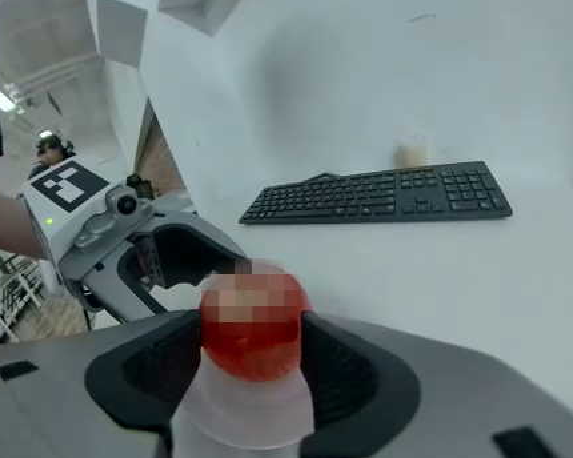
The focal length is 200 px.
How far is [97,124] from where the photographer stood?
2815mm

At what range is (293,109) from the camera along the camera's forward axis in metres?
0.49

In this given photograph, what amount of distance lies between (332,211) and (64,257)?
0.34 m

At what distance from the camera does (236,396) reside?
0.14 meters

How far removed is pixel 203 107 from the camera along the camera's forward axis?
0.54 metres

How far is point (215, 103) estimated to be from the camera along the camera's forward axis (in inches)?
22.12

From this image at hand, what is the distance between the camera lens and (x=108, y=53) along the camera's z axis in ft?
1.58

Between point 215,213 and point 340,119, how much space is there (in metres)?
0.41

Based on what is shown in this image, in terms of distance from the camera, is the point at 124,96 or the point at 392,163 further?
the point at 124,96

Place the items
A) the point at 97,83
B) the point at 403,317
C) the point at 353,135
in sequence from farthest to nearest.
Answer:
the point at 97,83, the point at 353,135, the point at 403,317

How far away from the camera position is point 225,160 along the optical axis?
0.63m

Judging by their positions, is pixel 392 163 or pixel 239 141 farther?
pixel 239 141

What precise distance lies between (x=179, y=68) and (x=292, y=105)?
0.39 meters

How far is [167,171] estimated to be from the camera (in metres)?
1.82

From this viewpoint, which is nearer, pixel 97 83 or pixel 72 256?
pixel 72 256

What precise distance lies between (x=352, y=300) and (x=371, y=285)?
0.086ft

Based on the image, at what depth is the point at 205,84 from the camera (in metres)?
0.53

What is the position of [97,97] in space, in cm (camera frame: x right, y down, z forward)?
(-335.6, -238.9, 221.7)

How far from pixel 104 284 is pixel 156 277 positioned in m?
0.10

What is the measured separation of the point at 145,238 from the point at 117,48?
100.6cm

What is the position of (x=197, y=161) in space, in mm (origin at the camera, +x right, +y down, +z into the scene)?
(-306, -236, 633)

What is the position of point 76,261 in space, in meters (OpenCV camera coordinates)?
(-0.159, 0.030, 0.105)

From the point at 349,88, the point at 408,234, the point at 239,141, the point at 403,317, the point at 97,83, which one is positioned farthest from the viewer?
the point at 97,83
